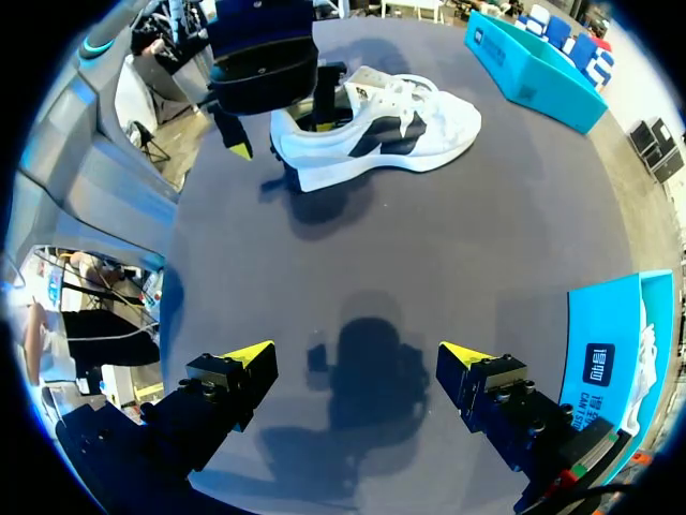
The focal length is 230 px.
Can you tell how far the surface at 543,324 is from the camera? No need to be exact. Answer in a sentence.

The photo places the surface at 543,324 at a depth of 0.22 m.

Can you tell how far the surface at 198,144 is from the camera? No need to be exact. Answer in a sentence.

The photo places the surface at 198,144 at a depth of 1.36 m.

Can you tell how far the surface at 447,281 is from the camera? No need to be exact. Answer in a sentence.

The photo places the surface at 447,281 at a depth of 0.25 m.

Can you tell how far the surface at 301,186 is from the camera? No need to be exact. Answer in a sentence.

The photo places the surface at 301,186 at a depth of 0.27 m.

